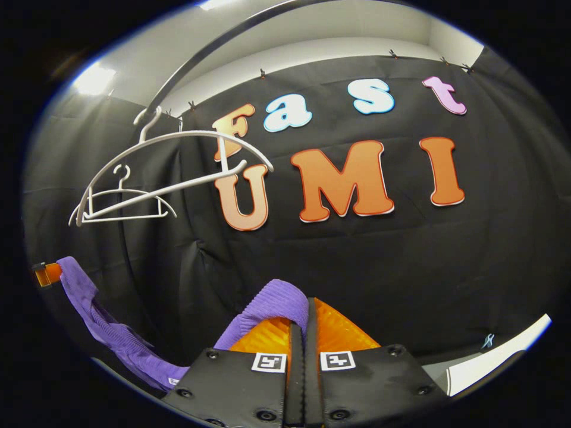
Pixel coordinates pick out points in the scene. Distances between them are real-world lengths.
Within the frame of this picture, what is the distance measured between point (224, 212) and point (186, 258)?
0.399 m

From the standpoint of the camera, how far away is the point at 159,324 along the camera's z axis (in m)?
0.758

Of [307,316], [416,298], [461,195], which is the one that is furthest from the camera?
[416,298]

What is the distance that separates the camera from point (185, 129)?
1145 mm

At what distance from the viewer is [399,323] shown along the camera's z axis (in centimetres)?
60.3

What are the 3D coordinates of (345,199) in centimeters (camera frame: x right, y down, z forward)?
(22.2, -6.2, 67.6)

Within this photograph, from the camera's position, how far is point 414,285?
0.578 metres

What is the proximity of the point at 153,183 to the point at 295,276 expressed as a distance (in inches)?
39.39

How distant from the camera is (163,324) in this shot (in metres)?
0.770

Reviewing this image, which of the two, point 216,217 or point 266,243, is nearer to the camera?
point 266,243

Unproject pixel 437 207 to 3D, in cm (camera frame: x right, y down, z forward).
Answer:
(55.1, -3.3, 53.3)

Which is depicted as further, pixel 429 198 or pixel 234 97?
pixel 234 97

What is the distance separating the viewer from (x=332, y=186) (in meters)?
0.696

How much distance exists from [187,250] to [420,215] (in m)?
1.195

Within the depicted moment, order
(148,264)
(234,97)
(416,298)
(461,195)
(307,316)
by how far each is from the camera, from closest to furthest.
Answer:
(307,316) → (461,195) → (416,298) → (148,264) → (234,97)

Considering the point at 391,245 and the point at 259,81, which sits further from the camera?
the point at 259,81

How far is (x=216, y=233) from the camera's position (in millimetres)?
1038

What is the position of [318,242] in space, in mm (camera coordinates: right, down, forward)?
(131, 128, 743)

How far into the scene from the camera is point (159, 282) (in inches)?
31.78

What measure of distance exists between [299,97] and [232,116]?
15.87 inches

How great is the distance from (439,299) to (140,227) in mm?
1468

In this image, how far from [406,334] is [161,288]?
1285 mm

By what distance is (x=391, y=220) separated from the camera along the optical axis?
0.615 meters
